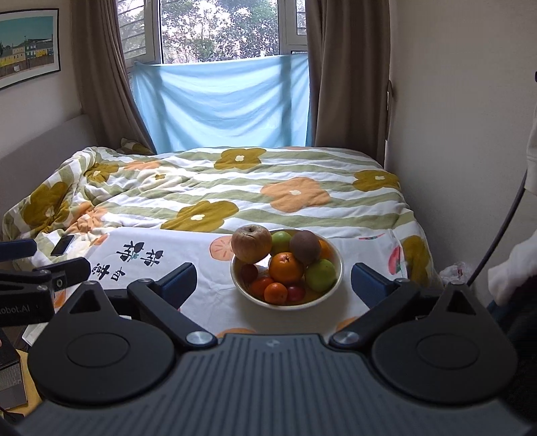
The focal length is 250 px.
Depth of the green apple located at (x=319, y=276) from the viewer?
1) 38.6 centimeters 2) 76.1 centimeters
1
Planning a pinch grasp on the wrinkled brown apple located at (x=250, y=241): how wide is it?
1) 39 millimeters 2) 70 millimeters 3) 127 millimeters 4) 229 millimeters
2
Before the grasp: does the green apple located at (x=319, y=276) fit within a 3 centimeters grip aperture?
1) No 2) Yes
1
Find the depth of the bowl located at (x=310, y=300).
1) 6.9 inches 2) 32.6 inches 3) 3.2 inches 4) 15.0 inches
4
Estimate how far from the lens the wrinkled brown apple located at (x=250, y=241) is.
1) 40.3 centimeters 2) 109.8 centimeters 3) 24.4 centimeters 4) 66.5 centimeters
1
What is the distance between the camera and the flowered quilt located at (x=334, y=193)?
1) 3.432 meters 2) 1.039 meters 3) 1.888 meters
2
